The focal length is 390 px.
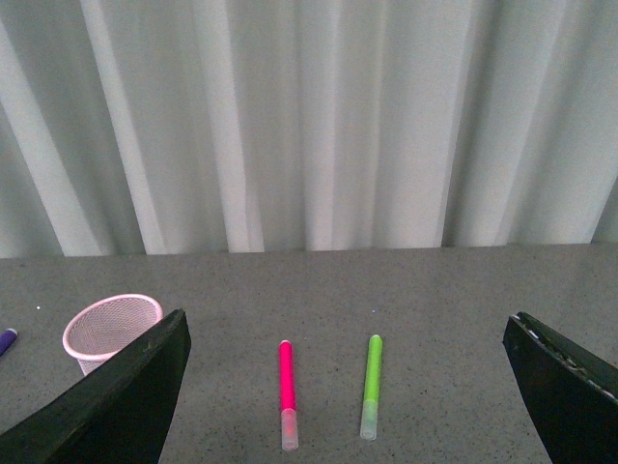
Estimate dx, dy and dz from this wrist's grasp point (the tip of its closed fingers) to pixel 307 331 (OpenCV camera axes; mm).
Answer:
(-10, 101, 403)

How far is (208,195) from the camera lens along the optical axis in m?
0.68

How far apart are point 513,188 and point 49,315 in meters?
0.72

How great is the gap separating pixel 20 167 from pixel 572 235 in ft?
3.12

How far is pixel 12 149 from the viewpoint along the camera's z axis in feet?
1.97

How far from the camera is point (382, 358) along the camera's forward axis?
461 mm

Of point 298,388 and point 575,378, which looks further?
point 298,388

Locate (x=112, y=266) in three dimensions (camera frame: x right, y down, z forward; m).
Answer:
(-0.330, 0.050, 0.642)

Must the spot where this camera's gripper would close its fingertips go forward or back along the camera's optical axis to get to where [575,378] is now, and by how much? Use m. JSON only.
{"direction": "back", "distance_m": 0.026}

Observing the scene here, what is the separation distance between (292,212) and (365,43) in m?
0.30

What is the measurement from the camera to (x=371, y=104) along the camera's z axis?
0.58 metres

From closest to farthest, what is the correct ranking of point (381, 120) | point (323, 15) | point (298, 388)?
point (298, 388), point (323, 15), point (381, 120)

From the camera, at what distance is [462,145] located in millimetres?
620

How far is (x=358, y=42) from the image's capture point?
521 mm

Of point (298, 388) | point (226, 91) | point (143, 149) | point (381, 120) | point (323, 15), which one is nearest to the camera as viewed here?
point (298, 388)

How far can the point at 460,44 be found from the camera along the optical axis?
0.51 m

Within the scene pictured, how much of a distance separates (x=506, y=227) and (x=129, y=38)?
659mm

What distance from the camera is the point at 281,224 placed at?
69.9 centimetres

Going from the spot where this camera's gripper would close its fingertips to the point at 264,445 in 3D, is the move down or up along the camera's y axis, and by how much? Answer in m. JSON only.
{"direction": "down", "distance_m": 0.178}

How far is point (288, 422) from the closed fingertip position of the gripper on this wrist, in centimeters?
32.4

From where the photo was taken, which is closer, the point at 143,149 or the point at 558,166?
the point at 143,149

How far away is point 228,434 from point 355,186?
1.363ft

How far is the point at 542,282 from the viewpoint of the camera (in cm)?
59.2

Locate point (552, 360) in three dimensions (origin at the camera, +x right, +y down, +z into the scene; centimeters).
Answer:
(5.2, 2.6, 8.1)

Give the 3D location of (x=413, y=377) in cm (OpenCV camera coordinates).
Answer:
(11.9, 16.1, 43.7)
